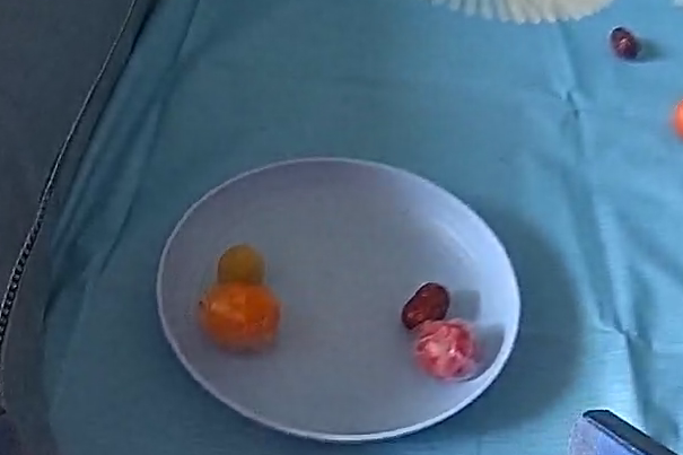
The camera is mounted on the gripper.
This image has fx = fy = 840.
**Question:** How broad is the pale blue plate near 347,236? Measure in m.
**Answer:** Around 0.197 meters.

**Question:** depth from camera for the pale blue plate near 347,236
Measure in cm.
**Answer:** Around 50.0 centimeters.

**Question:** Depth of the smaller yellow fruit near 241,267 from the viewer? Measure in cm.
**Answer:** Around 46.5 centimeters.

